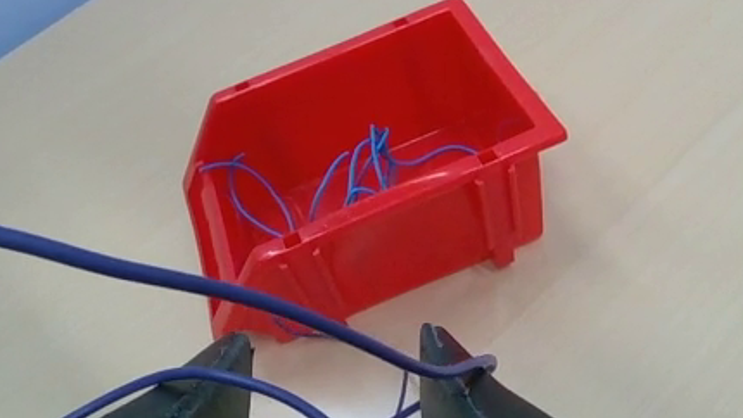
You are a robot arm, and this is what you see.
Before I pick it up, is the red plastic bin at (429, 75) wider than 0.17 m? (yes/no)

No.

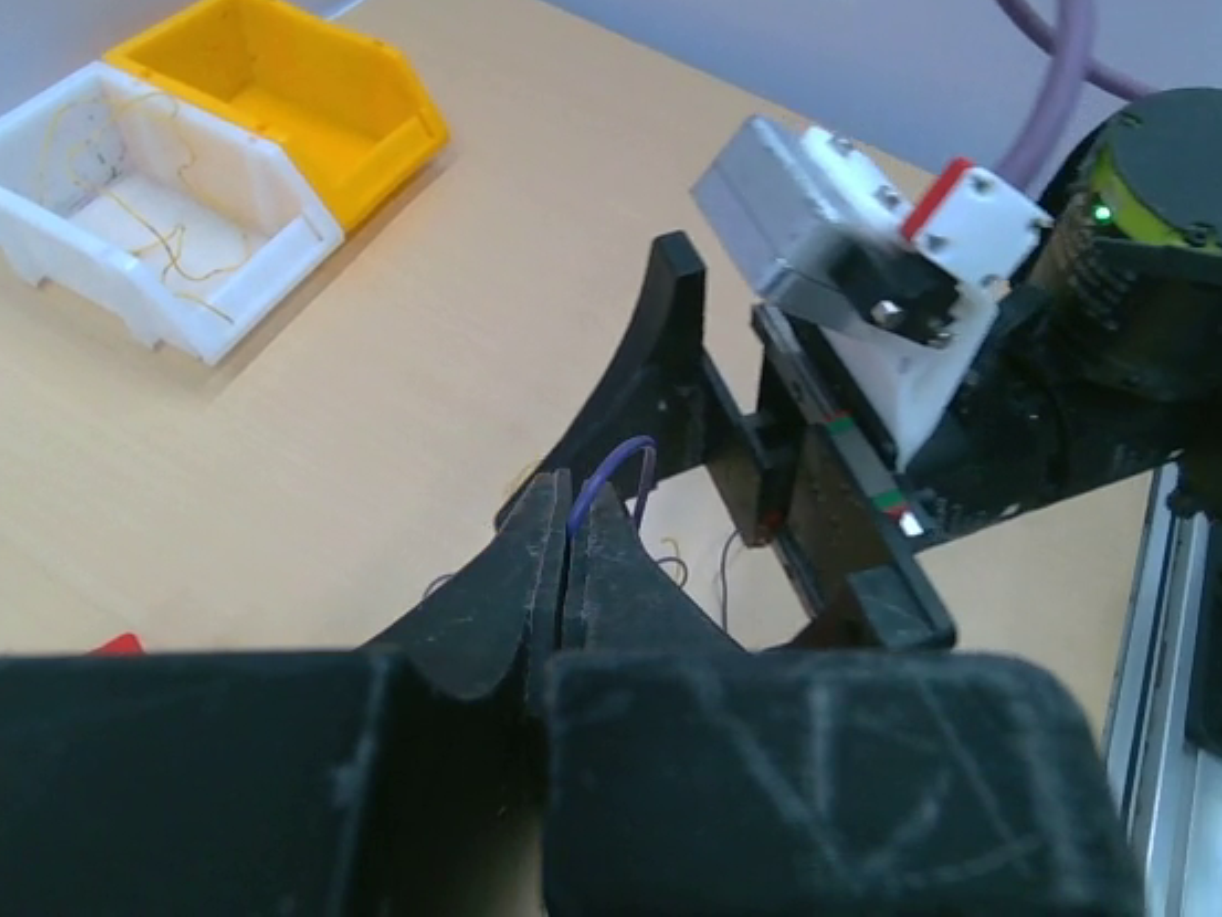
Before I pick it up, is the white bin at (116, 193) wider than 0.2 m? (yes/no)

No.

